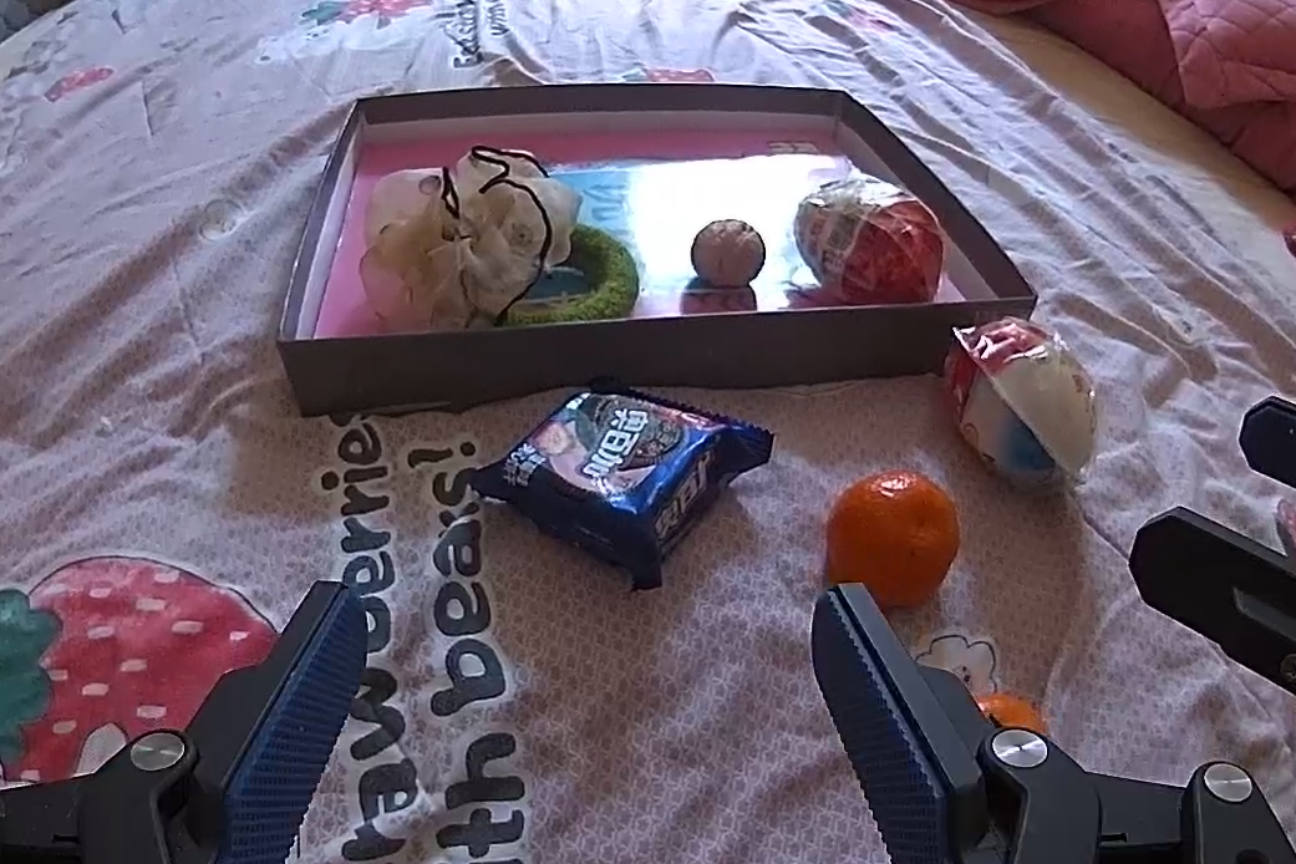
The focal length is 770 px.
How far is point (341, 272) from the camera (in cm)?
32.8
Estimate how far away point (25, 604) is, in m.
0.19
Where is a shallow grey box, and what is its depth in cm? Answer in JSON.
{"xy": [609, 359], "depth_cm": 27.1}
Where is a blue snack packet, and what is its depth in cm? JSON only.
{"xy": [621, 473], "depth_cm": 21.5}
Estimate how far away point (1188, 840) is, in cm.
5.3
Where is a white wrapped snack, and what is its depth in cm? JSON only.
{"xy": [1026, 402], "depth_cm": 22.6}
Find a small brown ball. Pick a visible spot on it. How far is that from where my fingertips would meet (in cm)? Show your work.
Where the fingertips would meet: at (595, 592), depth ≈ 13.1 cm
Small brown ball: at (726, 250), depth ≈ 31.0 cm
Forward = object depth − fingertip depth = 31.0 − 13.1 = 17.9 cm
Right of the fingertips ≈ 5.3 cm
Down from the fingertips ≈ -9.3 cm
Distance = √(forward² + right² + down²) = √(17.9² + 5.3² + (-9.3)²) = 20.9 cm
